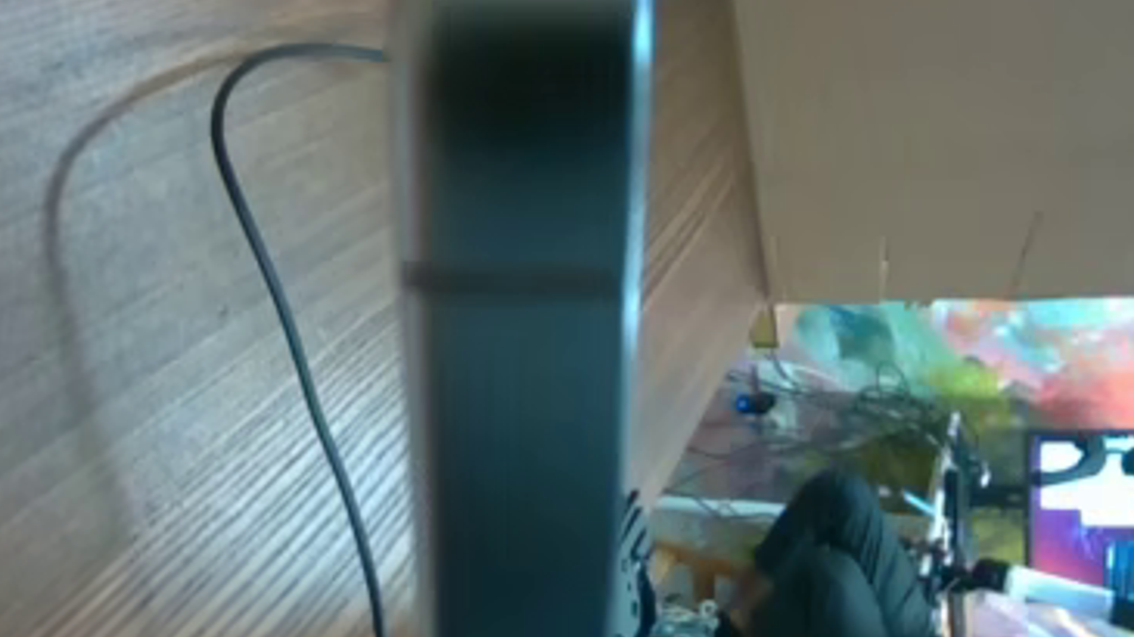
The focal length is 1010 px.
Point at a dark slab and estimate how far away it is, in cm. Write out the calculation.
Pixel: (529, 231)
Opposite edges: (411, 349), (632, 349)
Size in the image = 632 - 411 = 221 px
Real size ≈ 1.1 cm
Distance = focal length * real size / size in the image = 1010 * 1.1 / 221 = 5.0 cm
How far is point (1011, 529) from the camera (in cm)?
222.2
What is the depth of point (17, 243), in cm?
29.1
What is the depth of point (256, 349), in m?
0.378
